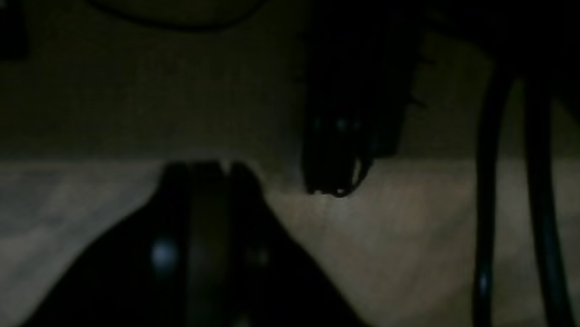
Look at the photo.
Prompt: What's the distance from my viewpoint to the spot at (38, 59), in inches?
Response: 23.7 inches

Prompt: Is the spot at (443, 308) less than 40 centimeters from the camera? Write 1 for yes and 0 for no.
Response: 0

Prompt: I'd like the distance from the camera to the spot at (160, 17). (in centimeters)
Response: 59.7 centimeters

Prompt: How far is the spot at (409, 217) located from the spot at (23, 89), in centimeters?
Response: 53.5 centimeters

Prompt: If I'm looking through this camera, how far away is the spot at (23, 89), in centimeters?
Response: 61.8 centimeters

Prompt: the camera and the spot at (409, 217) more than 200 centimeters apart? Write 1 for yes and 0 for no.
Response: 0

